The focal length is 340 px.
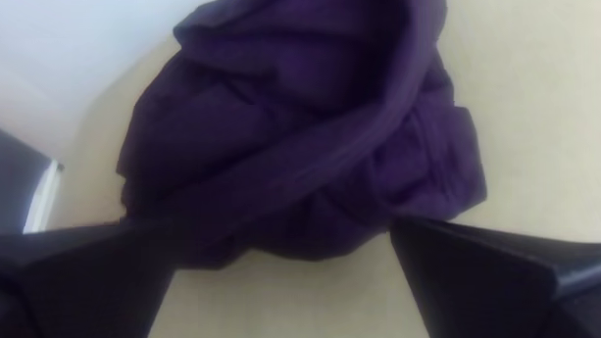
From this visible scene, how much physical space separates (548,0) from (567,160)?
112mm

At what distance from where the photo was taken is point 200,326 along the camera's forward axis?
20.7 cm

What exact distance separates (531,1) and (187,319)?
0.32m

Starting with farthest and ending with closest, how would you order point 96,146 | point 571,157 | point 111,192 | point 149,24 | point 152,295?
point 149,24
point 96,146
point 111,192
point 571,157
point 152,295

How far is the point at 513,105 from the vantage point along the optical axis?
0.15 m

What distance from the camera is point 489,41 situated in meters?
0.17

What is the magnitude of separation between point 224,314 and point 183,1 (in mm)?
597

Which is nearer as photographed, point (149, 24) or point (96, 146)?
point (96, 146)

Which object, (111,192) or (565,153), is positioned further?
(111,192)

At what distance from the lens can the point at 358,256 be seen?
168mm

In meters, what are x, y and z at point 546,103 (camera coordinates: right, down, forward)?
(0.126, -0.030, 0.136)

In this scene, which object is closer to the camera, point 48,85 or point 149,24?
point 149,24

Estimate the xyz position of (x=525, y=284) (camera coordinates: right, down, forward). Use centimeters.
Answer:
(4.1, 2.2, 4.9)

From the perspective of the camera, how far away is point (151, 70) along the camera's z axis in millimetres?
506

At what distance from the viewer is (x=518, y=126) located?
0.14 meters

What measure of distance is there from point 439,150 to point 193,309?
19.4cm

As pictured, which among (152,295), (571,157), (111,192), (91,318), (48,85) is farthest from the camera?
(48,85)

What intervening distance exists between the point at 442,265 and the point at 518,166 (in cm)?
9.1

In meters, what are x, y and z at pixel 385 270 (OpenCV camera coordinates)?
(0.041, 0.050, 0.156)

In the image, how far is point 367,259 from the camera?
16.4cm

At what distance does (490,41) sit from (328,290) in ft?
0.56

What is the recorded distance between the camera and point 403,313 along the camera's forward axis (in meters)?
0.14

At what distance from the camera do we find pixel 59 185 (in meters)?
0.61
